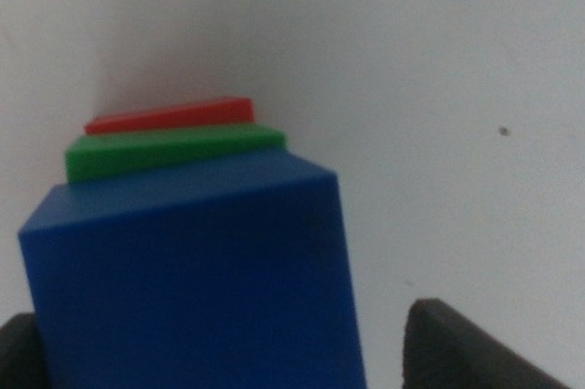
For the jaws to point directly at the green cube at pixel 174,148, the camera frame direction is up.
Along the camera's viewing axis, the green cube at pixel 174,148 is 178 millimetres out.
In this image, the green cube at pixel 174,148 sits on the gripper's left.
